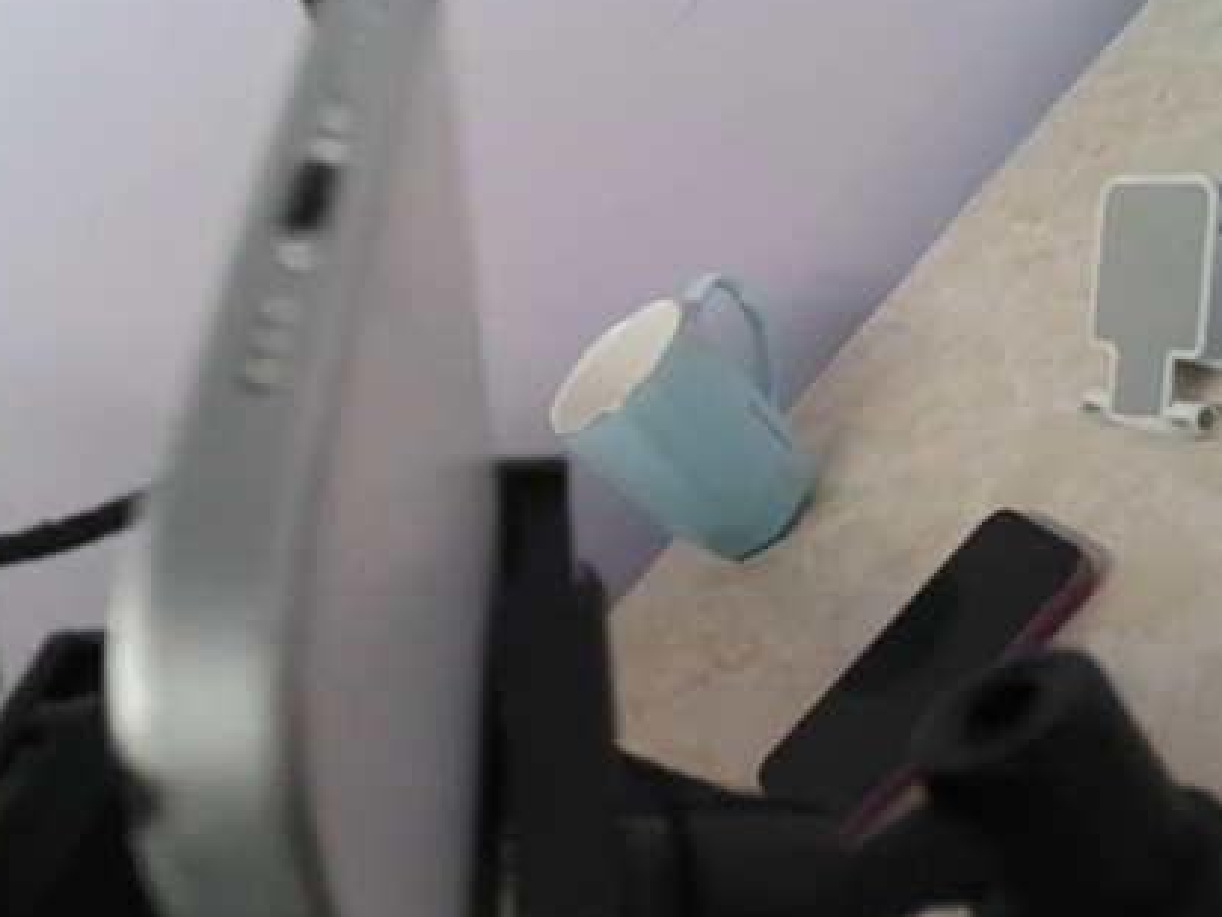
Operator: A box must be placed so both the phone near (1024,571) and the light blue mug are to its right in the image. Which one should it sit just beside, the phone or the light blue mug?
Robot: the light blue mug
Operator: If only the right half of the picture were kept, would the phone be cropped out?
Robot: no
